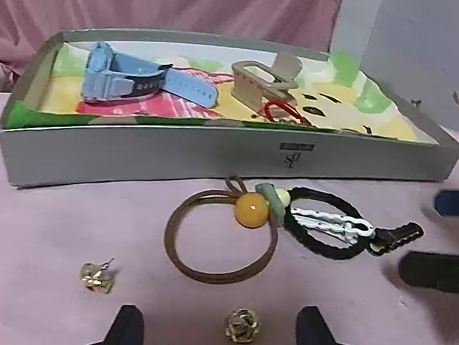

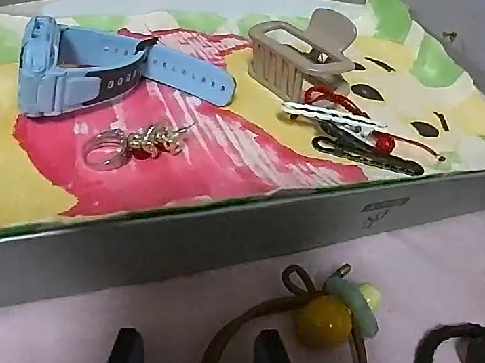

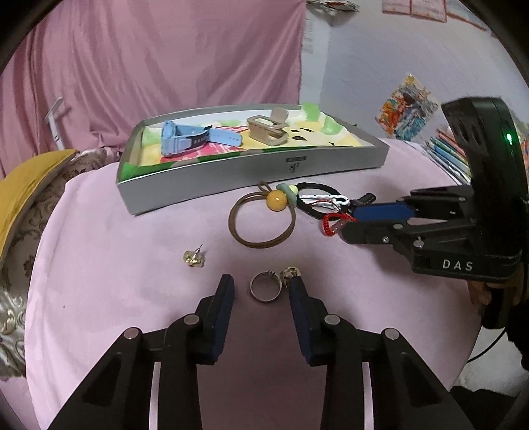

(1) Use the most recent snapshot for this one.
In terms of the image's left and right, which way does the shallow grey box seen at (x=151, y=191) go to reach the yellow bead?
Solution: Right.
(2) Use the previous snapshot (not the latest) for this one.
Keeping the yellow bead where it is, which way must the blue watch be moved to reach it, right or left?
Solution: Right.
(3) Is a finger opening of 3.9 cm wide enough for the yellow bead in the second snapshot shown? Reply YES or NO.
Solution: YES.
